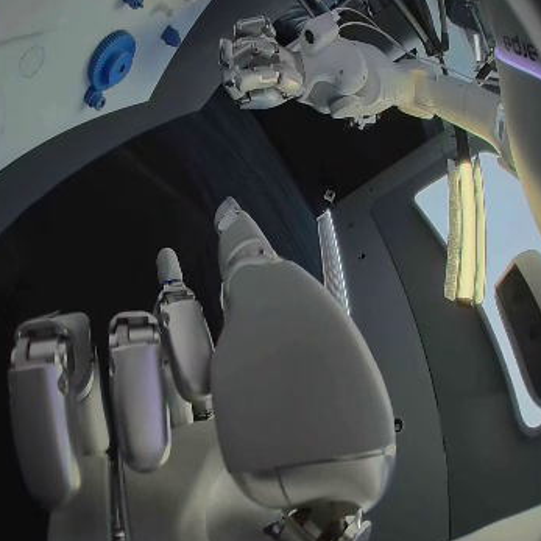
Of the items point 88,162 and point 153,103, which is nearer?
point 88,162

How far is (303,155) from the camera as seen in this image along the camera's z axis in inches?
94.62

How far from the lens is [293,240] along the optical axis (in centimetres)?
181.8

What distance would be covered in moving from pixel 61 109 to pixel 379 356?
5.457 feet

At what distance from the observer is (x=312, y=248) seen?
2.19 meters

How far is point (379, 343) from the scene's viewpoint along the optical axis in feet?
4.55

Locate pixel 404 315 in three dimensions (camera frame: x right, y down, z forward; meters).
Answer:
(1.001, 0.238, 1.399)

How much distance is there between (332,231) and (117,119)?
2.37 m

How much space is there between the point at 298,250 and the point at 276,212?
12.70 inches

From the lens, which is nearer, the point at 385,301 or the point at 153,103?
the point at 153,103

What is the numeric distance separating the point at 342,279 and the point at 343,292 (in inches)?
4.88

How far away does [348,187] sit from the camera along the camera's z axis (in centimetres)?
259.7

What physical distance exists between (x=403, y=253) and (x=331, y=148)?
51.77 inches

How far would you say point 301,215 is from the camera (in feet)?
7.46

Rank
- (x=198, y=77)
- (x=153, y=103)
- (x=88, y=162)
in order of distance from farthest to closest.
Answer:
1. (x=198, y=77)
2. (x=153, y=103)
3. (x=88, y=162)

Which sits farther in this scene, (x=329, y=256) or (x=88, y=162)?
(x=329, y=256)

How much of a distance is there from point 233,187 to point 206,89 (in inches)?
25.92

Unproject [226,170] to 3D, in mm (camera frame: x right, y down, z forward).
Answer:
(-245, -484, 1193)

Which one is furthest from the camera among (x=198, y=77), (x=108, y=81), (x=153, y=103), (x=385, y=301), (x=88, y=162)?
(x=385, y=301)

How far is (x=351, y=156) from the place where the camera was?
2449 millimetres

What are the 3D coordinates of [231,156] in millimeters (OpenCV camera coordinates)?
(-241, -621, 1335)

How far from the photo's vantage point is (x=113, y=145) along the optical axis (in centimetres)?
28.8

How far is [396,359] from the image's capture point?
4.121 ft
